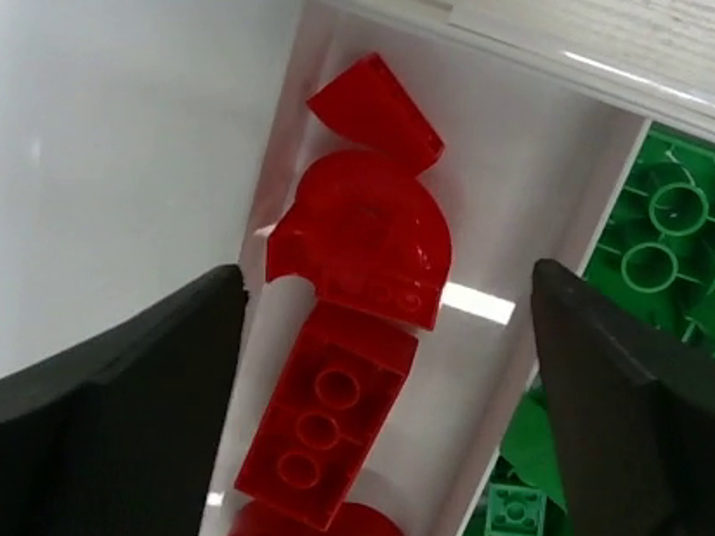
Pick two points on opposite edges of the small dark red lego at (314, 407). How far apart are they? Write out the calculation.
Actual size ≈ 3.1 cm
Opposite edges: (276, 388), (375, 437)
Size in the image = sqrt((375 - 276)^2 + (437 - 388)^2) = 110 px
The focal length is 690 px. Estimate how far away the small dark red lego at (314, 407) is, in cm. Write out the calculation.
Distance from the camera = focal length * actual size / size in the image = 690 * 3.1 / 110 = 19.4 cm
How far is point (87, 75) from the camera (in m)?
0.20
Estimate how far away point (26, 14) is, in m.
0.20
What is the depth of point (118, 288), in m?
0.22
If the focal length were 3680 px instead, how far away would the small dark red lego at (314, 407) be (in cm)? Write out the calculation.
Distance from the camera = focal length * actual size / size in the image = 3680 * 3.1 / 110 = 103.7 cm
